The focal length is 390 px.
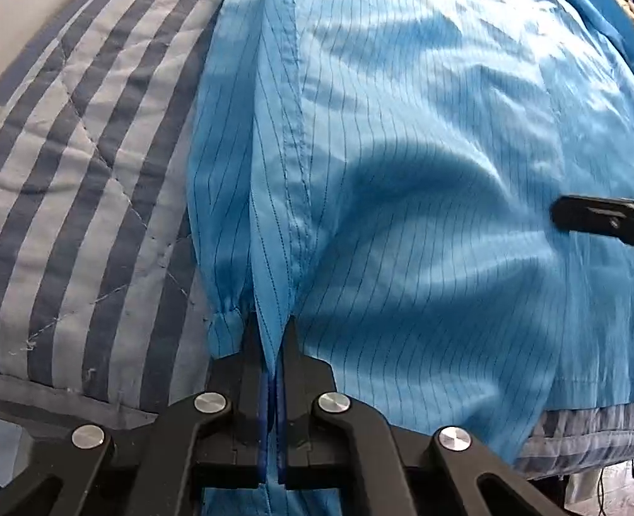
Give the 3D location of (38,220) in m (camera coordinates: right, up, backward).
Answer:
(-0.108, 0.013, -0.123)

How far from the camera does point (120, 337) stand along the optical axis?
12.6cm

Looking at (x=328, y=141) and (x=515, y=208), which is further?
(x=515, y=208)

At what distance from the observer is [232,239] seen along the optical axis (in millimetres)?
135

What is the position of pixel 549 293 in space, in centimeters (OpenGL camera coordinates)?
(12.8, -2.1, -18.6)

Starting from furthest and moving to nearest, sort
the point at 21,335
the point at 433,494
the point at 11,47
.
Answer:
1. the point at 11,47
2. the point at 21,335
3. the point at 433,494

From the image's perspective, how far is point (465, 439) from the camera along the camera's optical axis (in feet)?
0.221

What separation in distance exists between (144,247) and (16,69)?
0.128 metres

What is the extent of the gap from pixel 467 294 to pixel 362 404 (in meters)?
0.106

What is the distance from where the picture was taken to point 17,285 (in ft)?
0.373

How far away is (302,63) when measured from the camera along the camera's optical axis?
16.7 centimetres

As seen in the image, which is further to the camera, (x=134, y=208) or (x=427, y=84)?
(x=427, y=84)

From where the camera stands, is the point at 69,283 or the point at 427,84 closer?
the point at 69,283

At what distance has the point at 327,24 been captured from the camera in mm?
191

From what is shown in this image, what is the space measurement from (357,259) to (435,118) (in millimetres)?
93

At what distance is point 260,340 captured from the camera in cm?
10.2

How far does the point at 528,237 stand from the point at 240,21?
0.194m

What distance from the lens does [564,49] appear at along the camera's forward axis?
32.1 centimetres

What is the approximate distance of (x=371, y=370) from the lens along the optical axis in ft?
0.490

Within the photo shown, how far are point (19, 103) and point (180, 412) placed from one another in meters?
0.161

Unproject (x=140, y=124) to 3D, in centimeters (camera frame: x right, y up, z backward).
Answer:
(-7.6, 5.8, -14.9)

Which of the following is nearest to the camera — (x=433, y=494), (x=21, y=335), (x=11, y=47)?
(x=433, y=494)

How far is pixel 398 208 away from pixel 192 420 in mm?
128
